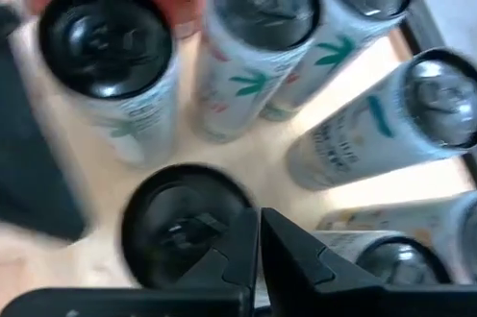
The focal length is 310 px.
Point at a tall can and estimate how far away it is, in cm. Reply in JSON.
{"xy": [416, 120], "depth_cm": 14.9}
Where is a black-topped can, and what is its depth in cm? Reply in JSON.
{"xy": [107, 39], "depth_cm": 12.5}
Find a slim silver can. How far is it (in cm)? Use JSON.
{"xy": [387, 253], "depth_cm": 13.5}
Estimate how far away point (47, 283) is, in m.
0.280
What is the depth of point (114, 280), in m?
0.292
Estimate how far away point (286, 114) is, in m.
0.288
